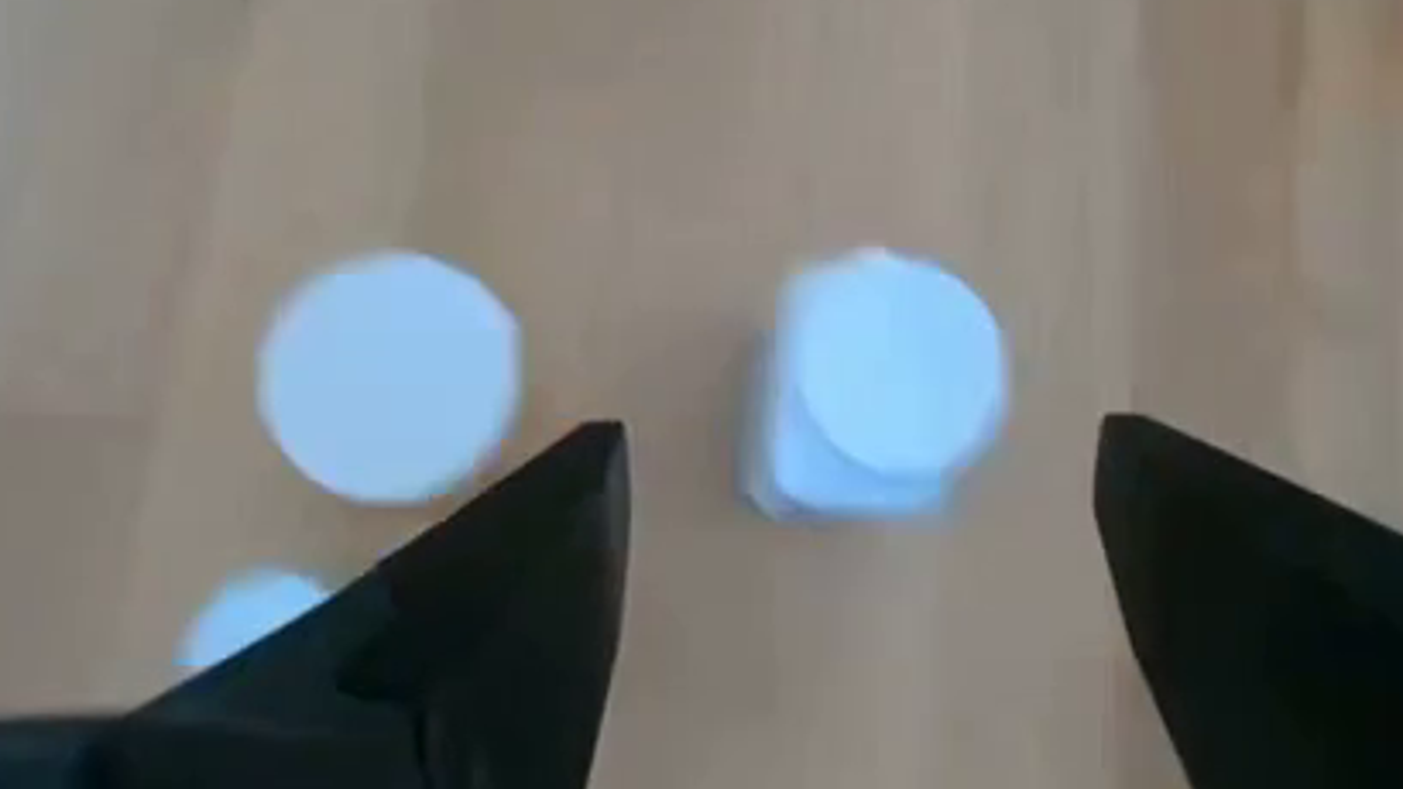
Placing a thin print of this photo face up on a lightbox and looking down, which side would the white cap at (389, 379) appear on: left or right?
left

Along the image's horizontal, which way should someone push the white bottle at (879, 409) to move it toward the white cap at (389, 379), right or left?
left

